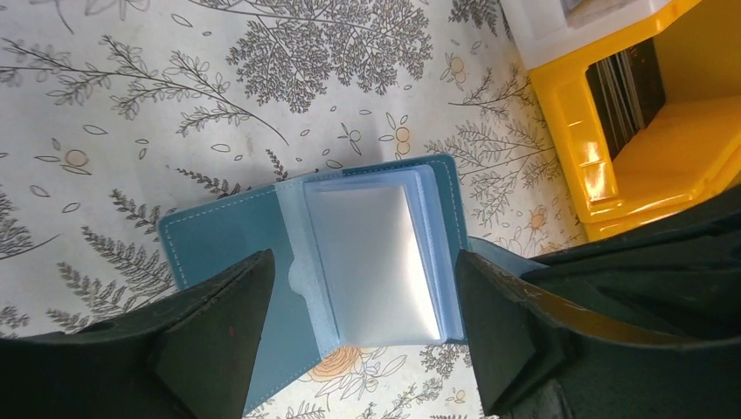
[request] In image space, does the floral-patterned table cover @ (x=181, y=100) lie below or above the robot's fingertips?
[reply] above
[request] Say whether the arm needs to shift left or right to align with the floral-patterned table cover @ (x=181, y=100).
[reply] left
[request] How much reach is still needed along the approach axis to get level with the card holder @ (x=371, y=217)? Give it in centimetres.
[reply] around 3.7 centimetres
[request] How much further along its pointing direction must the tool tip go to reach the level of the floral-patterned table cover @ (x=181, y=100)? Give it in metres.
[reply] around 0.071 metres
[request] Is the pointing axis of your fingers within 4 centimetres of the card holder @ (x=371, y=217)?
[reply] yes
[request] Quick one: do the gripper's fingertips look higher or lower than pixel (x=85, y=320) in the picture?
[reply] higher
